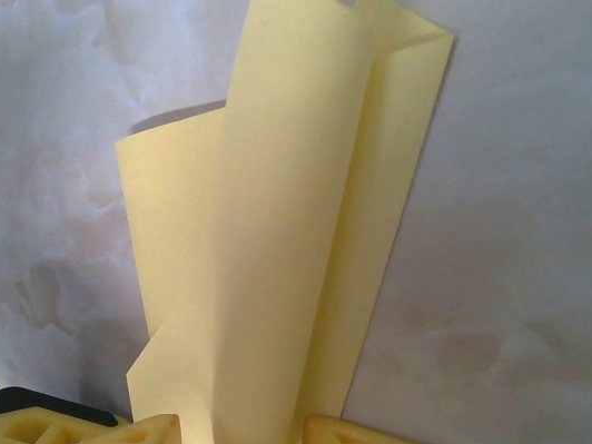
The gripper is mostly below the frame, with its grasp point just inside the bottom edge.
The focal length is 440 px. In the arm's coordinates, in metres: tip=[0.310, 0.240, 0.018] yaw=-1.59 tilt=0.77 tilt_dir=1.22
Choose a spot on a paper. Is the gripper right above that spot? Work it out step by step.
Paper: pixel (266, 200)
Spot straight below the gripper: (248, 435)
Error right in the picture ≈ 0.004 m
Error up in the picture ≈ 0.050 m
Picture right, in the arm's axes = (cos(yaw), sin(yaw)) = (cos(-1.59), sin(-1.59)) = (-0.019, -1.000)
Picture up, in the arm's axes = (-sin(yaw), cos(yaw)) = (1.000, -0.019)
Move = error right × picture right + error up × picture up = 0.004 × (-0.019, -1.000) + 0.050 × (1.000, -0.019) = (0.050, -0.005) m
New position = tip + move = (0.310, 0.240) + (0.050, -0.005) = (0.360, 0.235) m
Length of the move = √(0.050² + (-0.005)²) = 0.050 m
Lined up (within 0.02 m)? 0.050 ≥ 0.02, so no
